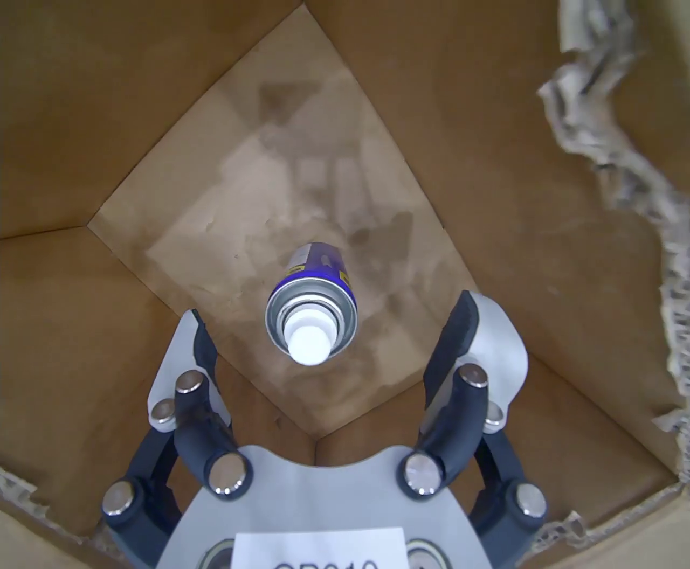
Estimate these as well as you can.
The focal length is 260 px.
Operator: Distance of the purple spray can at x=312, y=309 from camera < 7cm? Yes or no?
Robot: no
Operator: Out of the spot at pixel x=186, y=189 and the spot at pixel x=105, y=386, which is closer in?
Robot: the spot at pixel x=105, y=386
Operator: Distance from the purple spray can at x=312, y=309 to the spot at pixel x=105, y=130 (cm)?
Robot: approx. 15.2cm
Operator: I'd like the distance from the camera to the spot at pixel x=136, y=46. Answer in cm.
Robot: approx. 10.7cm
Operator: Tell me if the spot at pixel x=281, y=18 is beyond 30cm from the camera. Yes or no?
Robot: no
